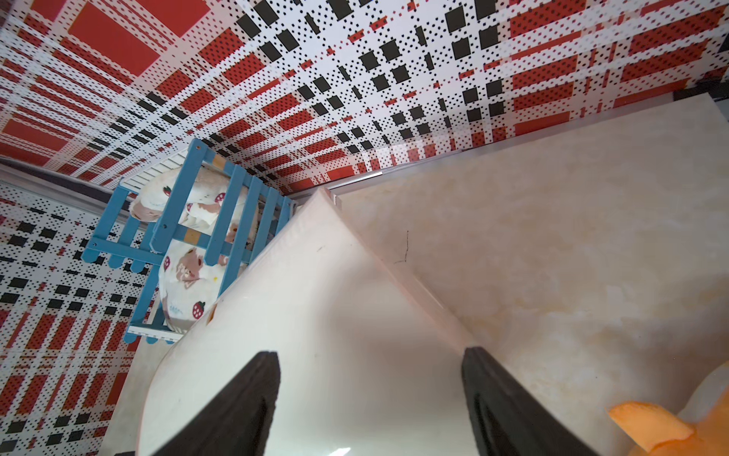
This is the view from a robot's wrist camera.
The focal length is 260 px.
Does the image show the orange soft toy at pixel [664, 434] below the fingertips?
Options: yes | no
yes
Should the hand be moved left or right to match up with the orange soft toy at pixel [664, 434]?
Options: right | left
right
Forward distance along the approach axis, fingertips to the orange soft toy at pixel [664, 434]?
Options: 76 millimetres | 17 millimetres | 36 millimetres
36 millimetres
